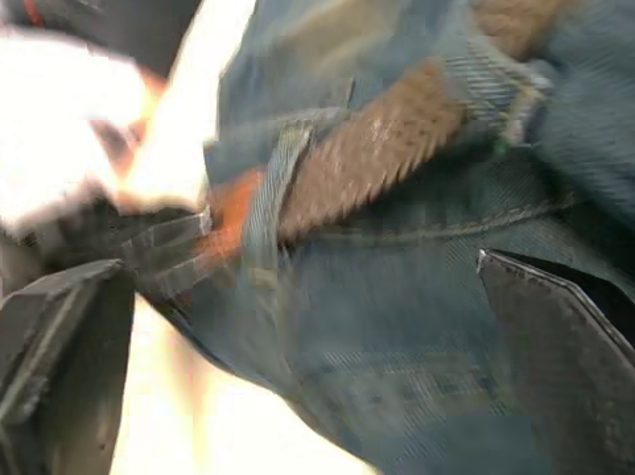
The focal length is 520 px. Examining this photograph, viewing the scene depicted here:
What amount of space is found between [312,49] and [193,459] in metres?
0.229

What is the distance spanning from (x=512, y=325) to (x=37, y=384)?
7.9 centimetres

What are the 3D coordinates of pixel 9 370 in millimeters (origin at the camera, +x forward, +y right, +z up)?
(61, -38, -16)

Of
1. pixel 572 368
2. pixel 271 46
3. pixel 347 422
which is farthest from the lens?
pixel 271 46

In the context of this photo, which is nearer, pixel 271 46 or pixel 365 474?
pixel 365 474

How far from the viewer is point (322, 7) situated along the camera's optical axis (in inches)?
10.01

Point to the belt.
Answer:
[408, 145]

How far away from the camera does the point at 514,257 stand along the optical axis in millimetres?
95

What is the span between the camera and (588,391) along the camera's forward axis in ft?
0.240

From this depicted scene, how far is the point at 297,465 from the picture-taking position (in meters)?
0.222

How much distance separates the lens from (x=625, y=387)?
6.8 centimetres

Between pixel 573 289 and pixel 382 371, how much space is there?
96 millimetres

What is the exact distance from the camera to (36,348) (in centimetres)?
6.4

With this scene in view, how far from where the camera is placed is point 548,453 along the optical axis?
8.1 centimetres

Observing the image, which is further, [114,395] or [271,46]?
[271,46]

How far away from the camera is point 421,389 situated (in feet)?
0.515

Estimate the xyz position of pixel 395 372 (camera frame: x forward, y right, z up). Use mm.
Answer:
(164, 24, -42)
